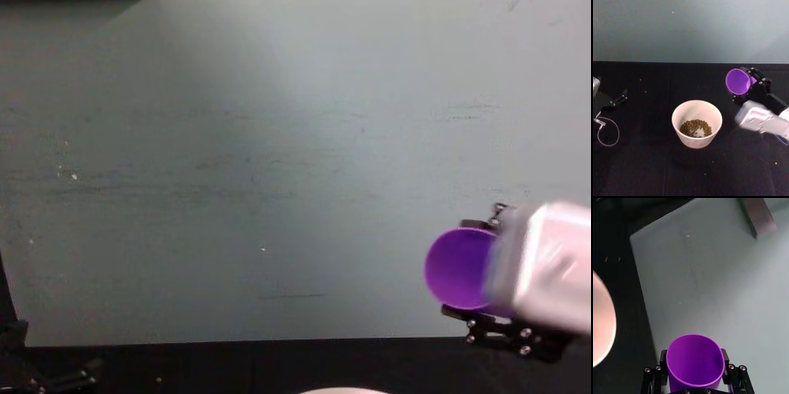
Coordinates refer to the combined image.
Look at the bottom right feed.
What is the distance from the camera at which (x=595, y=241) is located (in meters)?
0.36

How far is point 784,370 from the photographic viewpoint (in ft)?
2.18

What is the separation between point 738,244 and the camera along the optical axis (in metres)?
0.78

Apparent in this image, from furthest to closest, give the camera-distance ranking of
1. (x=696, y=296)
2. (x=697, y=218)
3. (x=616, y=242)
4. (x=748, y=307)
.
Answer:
(x=697, y=218), (x=696, y=296), (x=748, y=307), (x=616, y=242)

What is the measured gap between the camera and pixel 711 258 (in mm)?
793

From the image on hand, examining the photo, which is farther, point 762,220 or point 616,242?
point 762,220

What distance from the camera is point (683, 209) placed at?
862 mm

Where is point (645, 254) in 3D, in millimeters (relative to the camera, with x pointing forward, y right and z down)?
(875, -254, -229)

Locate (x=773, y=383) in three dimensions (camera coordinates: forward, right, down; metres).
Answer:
(0.666, 0.334, 0.355)

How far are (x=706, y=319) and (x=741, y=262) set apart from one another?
1.025ft

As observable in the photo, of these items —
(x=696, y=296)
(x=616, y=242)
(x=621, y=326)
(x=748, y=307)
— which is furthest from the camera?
(x=696, y=296)

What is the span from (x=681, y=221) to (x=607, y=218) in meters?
0.48

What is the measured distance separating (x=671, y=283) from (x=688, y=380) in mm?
673

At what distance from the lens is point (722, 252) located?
2.579 ft

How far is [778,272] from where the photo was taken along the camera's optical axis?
724 mm

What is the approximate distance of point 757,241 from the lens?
762 millimetres

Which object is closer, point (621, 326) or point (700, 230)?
point (621, 326)

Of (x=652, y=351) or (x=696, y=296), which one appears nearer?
(x=652, y=351)

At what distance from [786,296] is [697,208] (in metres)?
0.61

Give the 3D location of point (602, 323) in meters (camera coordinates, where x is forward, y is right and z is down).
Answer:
(0.224, -0.128, 0.039)

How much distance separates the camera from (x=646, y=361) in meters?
0.42

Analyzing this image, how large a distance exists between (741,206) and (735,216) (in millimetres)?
61

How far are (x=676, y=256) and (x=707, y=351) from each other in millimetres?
726
